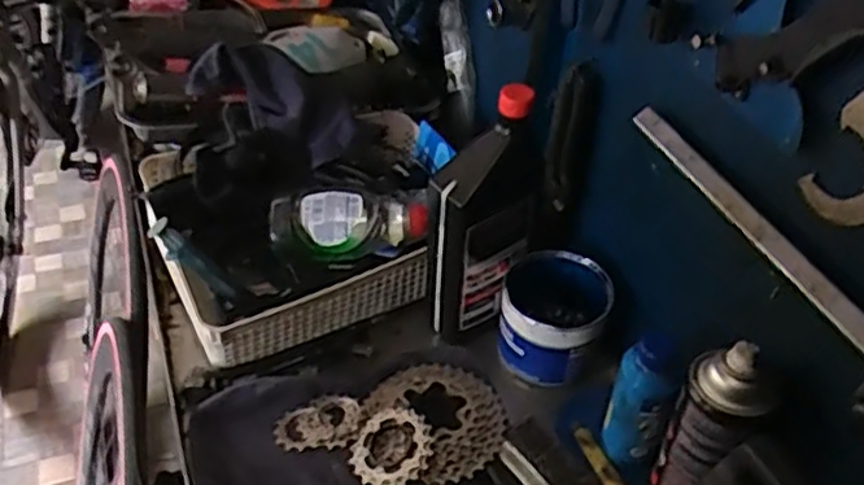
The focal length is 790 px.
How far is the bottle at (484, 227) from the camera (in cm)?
74.2
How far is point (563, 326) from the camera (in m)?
0.725
